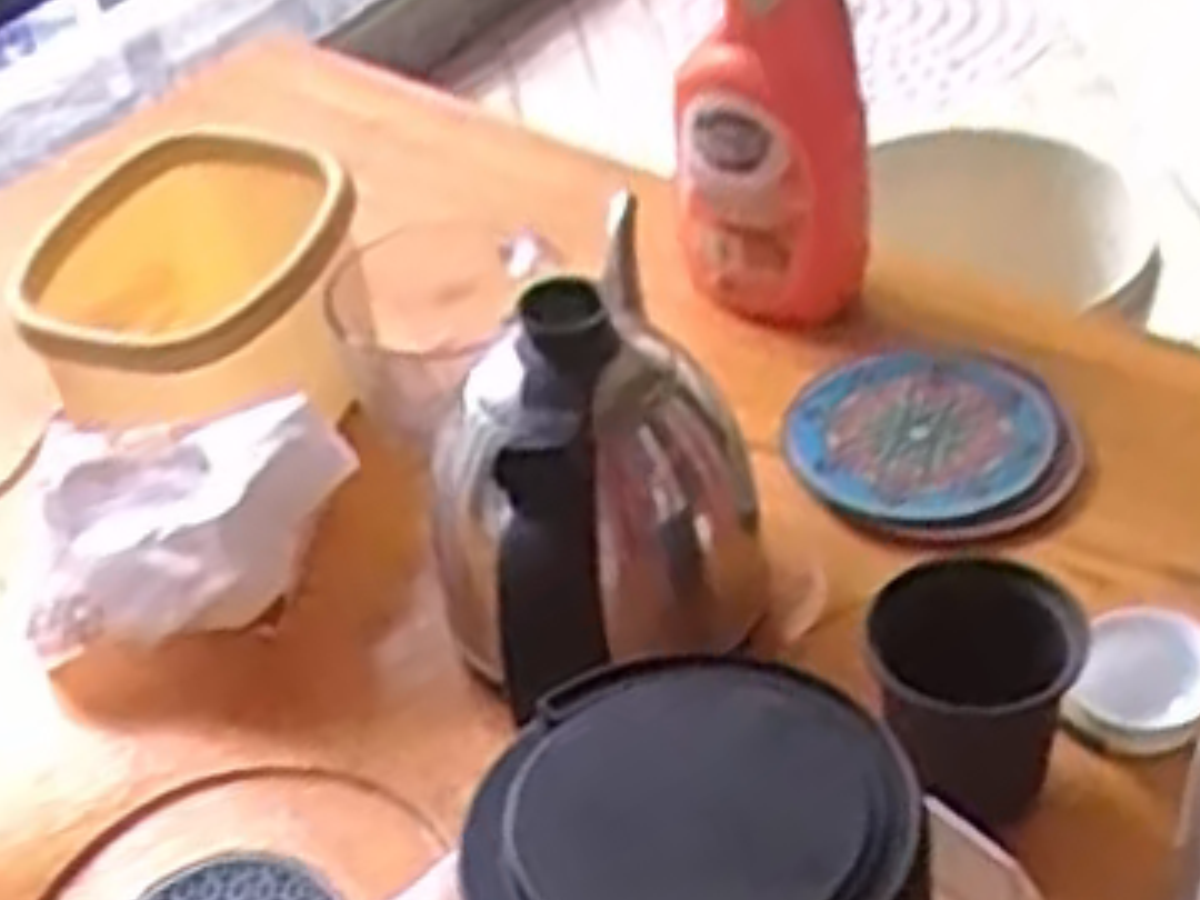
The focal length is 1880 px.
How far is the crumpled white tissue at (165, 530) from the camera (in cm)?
74.3
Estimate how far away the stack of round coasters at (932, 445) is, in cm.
81.8
